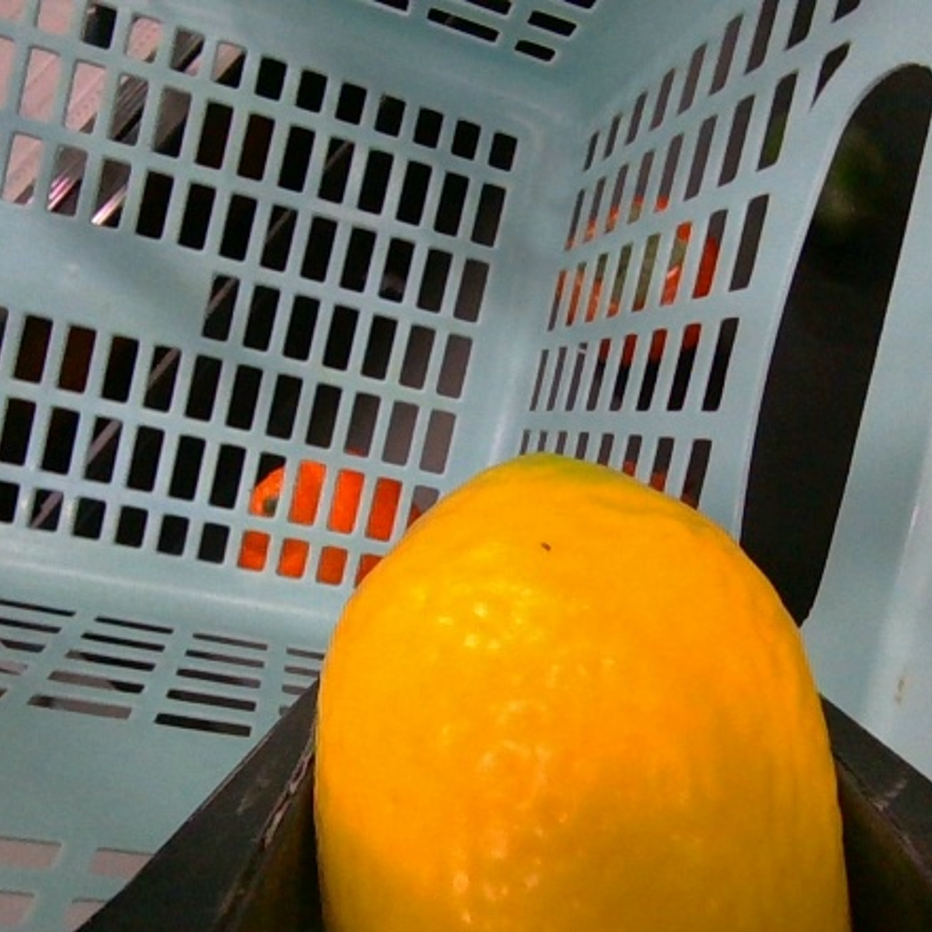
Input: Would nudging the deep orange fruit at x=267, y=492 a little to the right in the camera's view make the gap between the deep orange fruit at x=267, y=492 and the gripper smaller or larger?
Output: Smaller
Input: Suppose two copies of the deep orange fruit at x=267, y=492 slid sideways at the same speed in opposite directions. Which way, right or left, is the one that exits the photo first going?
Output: Left
